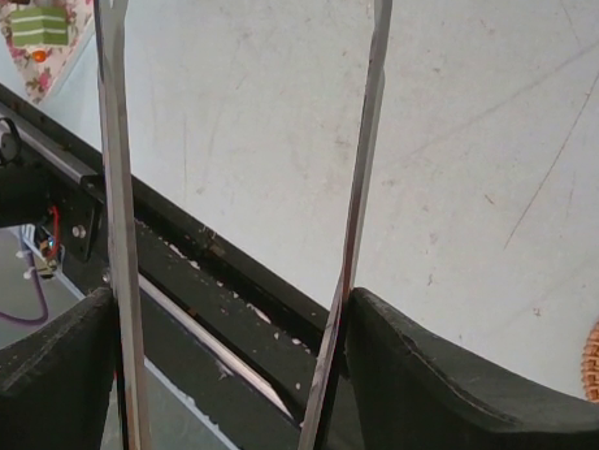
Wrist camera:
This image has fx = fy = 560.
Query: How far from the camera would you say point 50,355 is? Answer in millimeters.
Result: 91 millimeters
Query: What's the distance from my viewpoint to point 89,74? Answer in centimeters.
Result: 51.0 centimeters
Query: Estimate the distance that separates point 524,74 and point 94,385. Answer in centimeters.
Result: 25.9 centimeters
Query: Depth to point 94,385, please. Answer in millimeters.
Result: 116 millimeters
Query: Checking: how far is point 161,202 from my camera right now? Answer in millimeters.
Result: 483 millimeters
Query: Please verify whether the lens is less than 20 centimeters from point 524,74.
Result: nope
